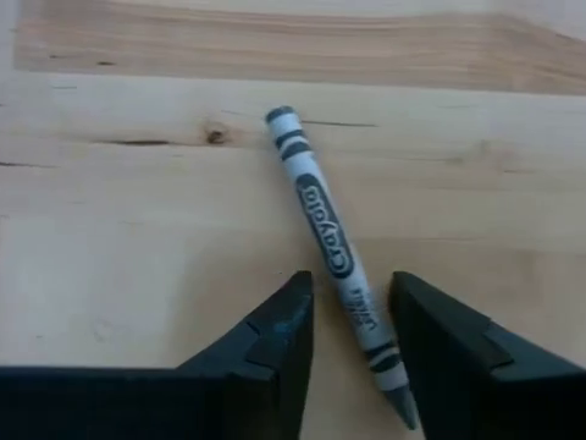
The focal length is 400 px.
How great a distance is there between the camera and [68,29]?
116mm

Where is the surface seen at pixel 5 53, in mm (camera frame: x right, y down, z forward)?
(-81, -47, 118)

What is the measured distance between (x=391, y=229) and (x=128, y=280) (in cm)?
7.2

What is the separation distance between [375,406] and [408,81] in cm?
8.4

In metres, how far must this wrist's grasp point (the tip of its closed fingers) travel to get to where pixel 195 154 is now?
0.058

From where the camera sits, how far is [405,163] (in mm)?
101

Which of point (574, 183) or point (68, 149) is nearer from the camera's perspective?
point (574, 183)

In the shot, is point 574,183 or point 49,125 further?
point 49,125

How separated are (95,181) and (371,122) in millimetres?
77

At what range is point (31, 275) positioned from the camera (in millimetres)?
115

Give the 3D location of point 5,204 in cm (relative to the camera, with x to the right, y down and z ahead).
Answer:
(-8.1, -0.4, 11.7)

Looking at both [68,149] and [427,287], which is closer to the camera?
[427,287]

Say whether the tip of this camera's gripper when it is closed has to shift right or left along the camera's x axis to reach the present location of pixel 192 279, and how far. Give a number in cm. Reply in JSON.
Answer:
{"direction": "left", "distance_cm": 4.5}

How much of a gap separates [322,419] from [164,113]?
92 millimetres

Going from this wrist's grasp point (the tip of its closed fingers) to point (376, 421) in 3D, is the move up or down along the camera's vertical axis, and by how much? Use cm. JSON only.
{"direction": "down", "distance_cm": 3.1}

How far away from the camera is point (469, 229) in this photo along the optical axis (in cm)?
9.8

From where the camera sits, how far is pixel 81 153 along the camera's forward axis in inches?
4.49

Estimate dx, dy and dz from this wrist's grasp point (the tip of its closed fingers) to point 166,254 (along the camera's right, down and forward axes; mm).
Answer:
(-53, -11, 1)

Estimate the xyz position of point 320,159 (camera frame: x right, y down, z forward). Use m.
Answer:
(0.007, -0.016, 0.104)

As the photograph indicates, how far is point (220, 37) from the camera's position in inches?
4.30

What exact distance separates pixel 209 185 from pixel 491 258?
0.076 m

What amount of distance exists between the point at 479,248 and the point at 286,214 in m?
0.051

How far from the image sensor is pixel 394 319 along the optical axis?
0.099 metres

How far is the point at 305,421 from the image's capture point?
0.102 meters

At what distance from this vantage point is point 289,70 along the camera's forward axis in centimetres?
10.6
